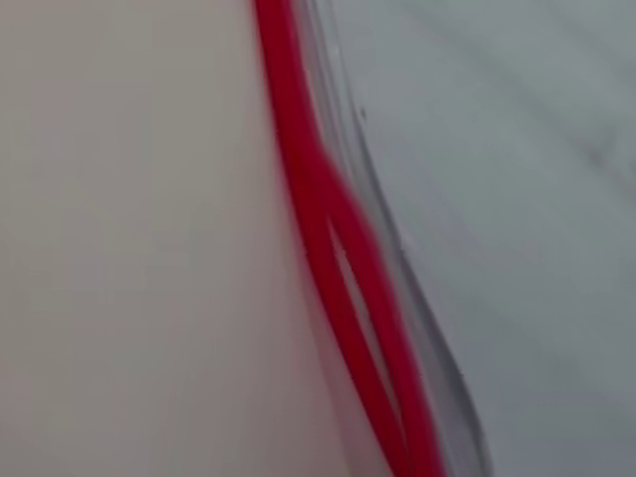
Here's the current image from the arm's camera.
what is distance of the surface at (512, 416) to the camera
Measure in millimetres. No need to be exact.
260 millimetres
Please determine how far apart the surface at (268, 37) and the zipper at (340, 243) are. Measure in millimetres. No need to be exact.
68 millimetres
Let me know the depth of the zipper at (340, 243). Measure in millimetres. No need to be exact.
274 millimetres
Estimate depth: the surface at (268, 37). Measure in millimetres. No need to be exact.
310 millimetres
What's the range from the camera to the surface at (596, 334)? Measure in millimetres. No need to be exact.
288 millimetres
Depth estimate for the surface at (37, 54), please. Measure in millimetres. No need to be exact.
275 millimetres
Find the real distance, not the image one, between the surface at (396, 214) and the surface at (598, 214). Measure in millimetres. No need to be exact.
67 millimetres
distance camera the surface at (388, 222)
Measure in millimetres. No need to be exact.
285 millimetres
